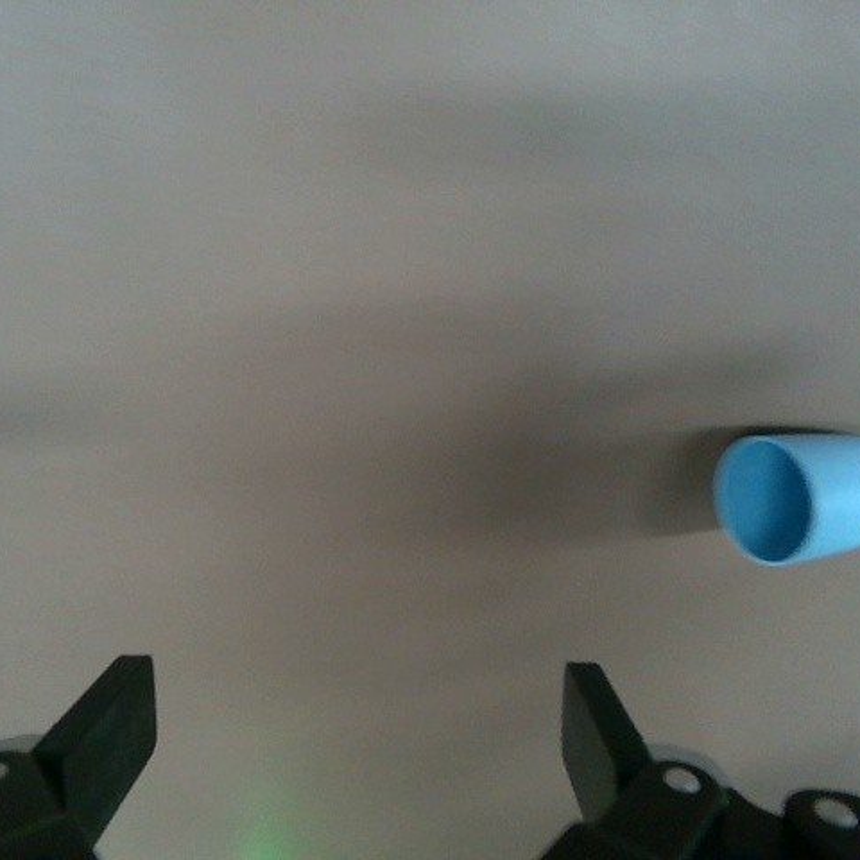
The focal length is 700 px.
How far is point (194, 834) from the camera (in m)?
0.499
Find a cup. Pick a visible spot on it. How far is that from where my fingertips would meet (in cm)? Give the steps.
Where the fingertips would meet: at (359, 700), depth ≈ 16.4 cm
Cup: at (769, 502), depth ≈ 43.8 cm
Ahead = object depth - fingertip depth = 43.8 - 16.4 = 27.4 cm
Right of the fingertips ≈ 24.2 cm
Down from the fingertips ≈ -2.1 cm
Distance = √(ahead² + right² + down²) = √(27.4² + 24.2² + (-2.1)²) = 36.6 cm
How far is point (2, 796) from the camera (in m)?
0.100
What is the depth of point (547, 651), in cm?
48.3
